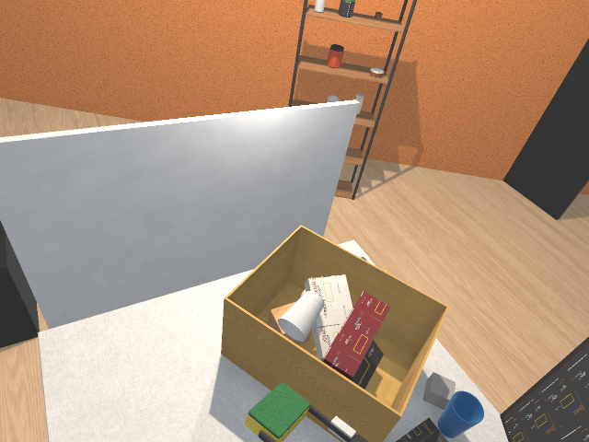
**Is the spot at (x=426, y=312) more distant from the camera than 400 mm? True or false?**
True.

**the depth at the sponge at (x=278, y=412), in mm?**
The depth is 640 mm.

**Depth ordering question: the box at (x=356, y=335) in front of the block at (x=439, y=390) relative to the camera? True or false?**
True.

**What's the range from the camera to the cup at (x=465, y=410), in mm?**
About 908 mm from the camera.

